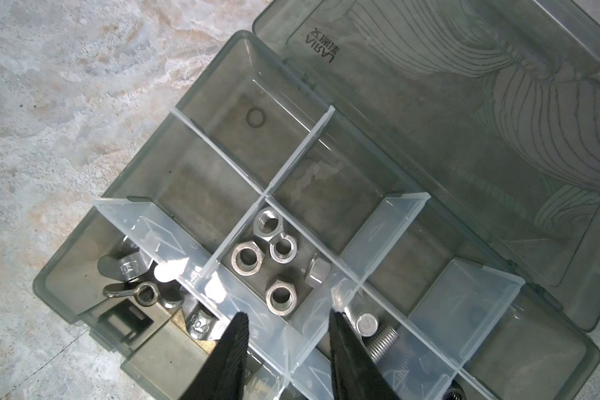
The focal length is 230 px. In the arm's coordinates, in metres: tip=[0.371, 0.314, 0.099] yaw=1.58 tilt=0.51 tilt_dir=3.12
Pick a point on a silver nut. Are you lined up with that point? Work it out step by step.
Silver nut: at (247, 256)
Spot straight below the gripper: (281, 266)
Error right in the image ≈ -0.027 m
Error up in the image ≈ 0.008 m
Image right, in the arm's axes = (cos(yaw), sin(yaw)) = (cos(1.58), sin(1.58)) = (-0.009, 1.000)
Image up, in the arm's axes = (-sin(yaw), cos(yaw)) = (-1.000, -0.009)
Move = error right × image right + error up × image up = -0.027 × (-0.009, 1.000) + 0.008 × (-1.000, -0.009) = (-0.008, -0.027) m
Goal = tip + move = (0.371, 0.314) + (-0.008, -0.027) = (0.363, 0.287) m
Distance to move = √((-0.008)² + (-0.027)²) = 0.028 m
Lined up (within 0.02 m)? 0.028 ≥ 0.02, so no
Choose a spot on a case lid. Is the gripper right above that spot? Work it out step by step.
Case lid: at (464, 80)
Spot straight below the gripper: (281, 266)
Error right in the image ≈ 0.155 m
Error up in the image ≈ 0.145 m
Image right, in the arm's axes = (cos(yaw), sin(yaw)) = (cos(1.58), sin(1.58)) = (-0.009, 1.000)
Image up, in the arm's axes = (-sin(yaw), cos(yaw)) = (-1.000, -0.009)
Move = error right × image right + error up × image up = 0.155 × (-0.009, 1.000) + 0.145 × (-1.000, -0.009) = (-0.146, 0.154) m
Goal = tip + move = (0.371, 0.314) + (-0.146, 0.154) = (0.225, 0.468) m
Distance to move = √((-0.146)² + 0.154²) = 0.212 m
Lined up (within 0.02 m)? 0.212 ≥ 0.02, so no
